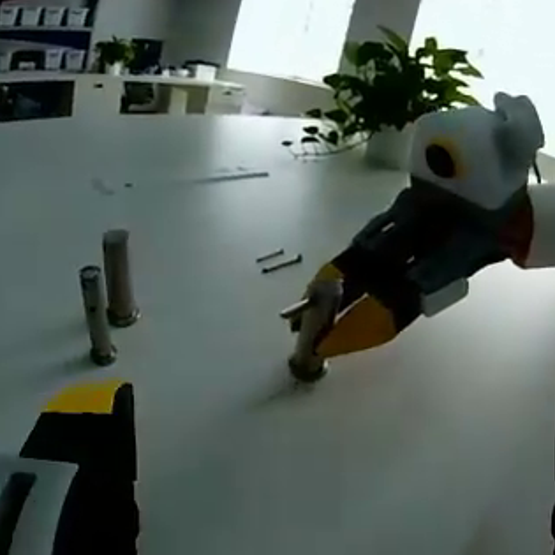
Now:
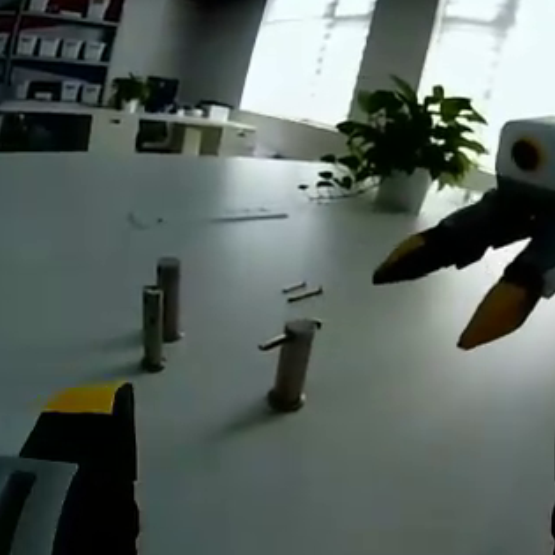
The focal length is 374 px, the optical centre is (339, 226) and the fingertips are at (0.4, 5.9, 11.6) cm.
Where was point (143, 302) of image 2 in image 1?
[82, 286]
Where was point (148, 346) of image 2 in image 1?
[94, 336]
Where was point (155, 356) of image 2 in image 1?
[103, 347]
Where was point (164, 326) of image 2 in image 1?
[111, 311]
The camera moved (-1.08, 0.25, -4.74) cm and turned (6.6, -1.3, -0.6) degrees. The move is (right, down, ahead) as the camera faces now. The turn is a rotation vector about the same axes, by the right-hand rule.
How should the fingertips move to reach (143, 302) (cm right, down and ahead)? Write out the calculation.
Match in image 1: (82, 286)
Lens distortion: too large to triangulate
Depth ≈ 21.3 cm
Right of the camera ≈ -12.6 cm
Down from the camera ≈ 4.9 cm
Offset = (right, down, depth) - fingertips = (-12.6, 4.9, 21.3) - (0.4, 5.9, 11.6) = (-13.0, -1.0, 9.7) cm
Would closing now pinch that exact spot? no
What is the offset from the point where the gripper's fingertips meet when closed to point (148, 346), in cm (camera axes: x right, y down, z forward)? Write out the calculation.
Match in image 1: (94, 336)
Lens distortion: too large to triangulate
Depth ≈ 22.2 cm
Right of the camera ≈ -13.0 cm
Down from the camera ≈ 8.2 cm
Offset = (right, down, depth) - fingertips = (-13.0, 8.2, 22.2) - (0.4, 5.9, 11.6) = (-13.4, 2.3, 10.6) cm
Would closing now pinch that exact spot? no
